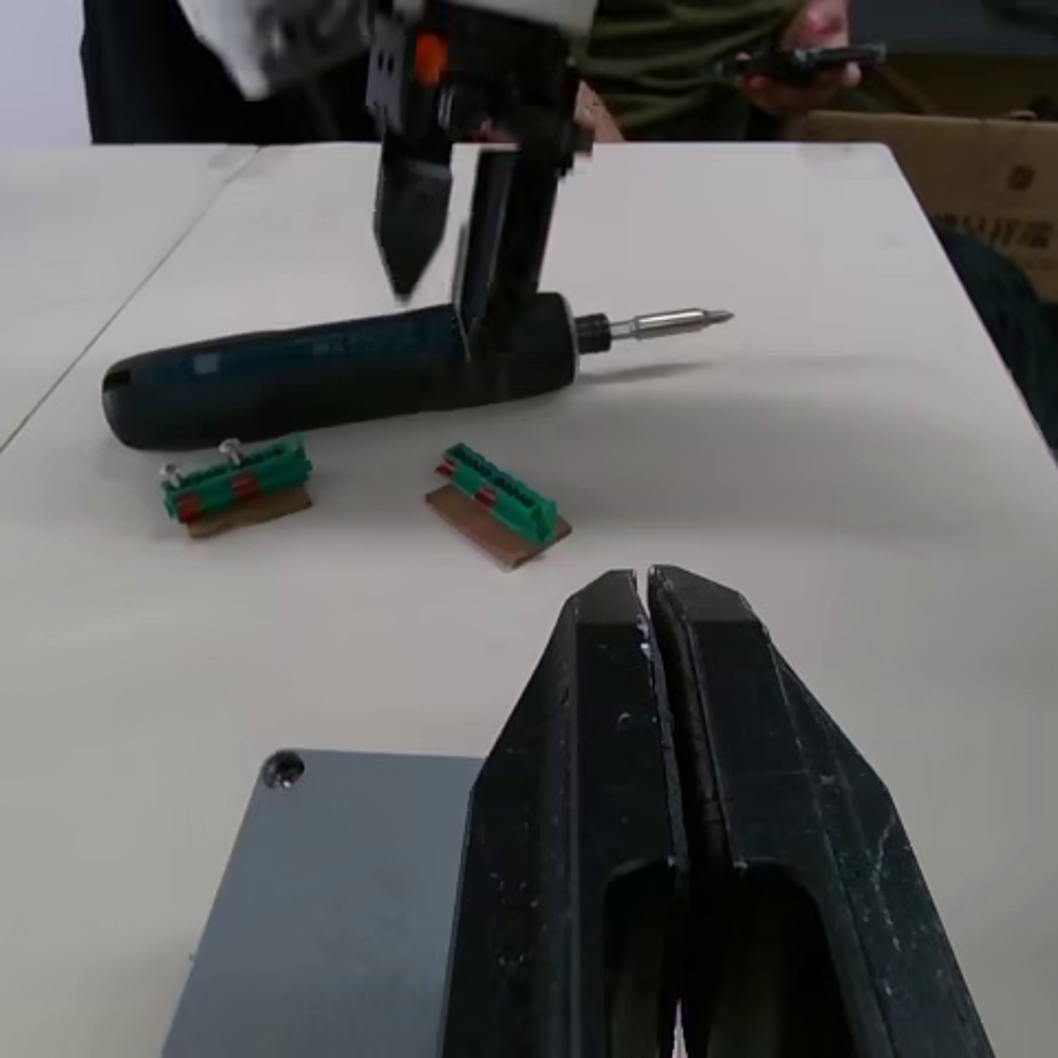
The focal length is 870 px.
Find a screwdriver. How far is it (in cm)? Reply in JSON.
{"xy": [272, 384], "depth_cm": 30.2}
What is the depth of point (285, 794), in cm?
15.9
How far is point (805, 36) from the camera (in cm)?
88.2
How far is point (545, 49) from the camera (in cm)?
22.8
